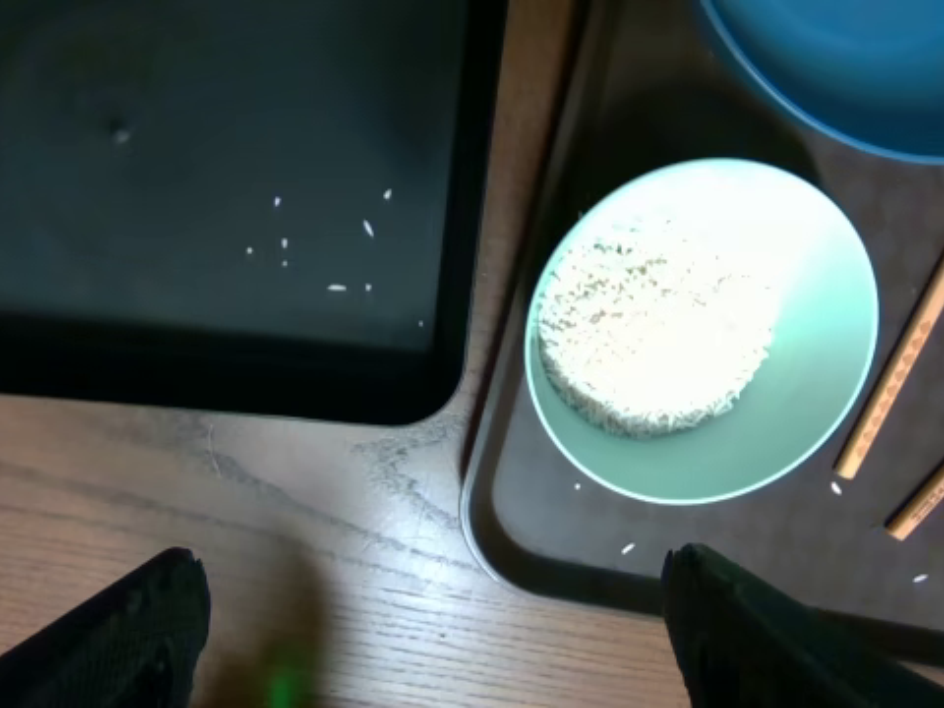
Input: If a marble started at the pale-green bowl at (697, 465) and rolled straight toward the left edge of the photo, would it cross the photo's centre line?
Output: yes
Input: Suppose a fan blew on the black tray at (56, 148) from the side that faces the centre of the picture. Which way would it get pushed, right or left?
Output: left
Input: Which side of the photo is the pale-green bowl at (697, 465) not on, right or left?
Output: left
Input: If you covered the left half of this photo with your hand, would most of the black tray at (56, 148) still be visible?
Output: no
